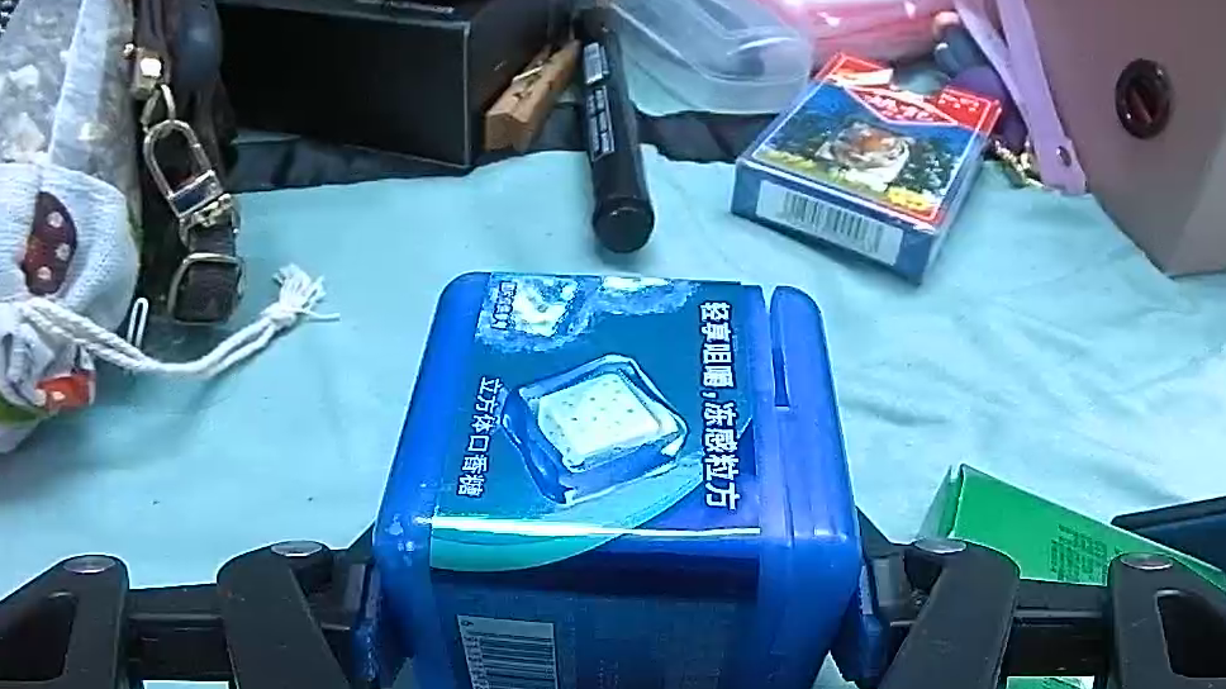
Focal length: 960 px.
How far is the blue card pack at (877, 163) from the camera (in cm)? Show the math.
Real span: about 6.1 cm
Edge pixels: (773, 123), (967, 198)
Span in pixels = sqrt((967 - 773)^2 + (198 - 123)^2) = 208 px
Depth = focal length * real span / span in pixels = 960 * 6.1 / 208 = 28.2 cm
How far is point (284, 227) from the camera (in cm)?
23.9
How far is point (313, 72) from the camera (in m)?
0.261
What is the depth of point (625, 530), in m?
0.099
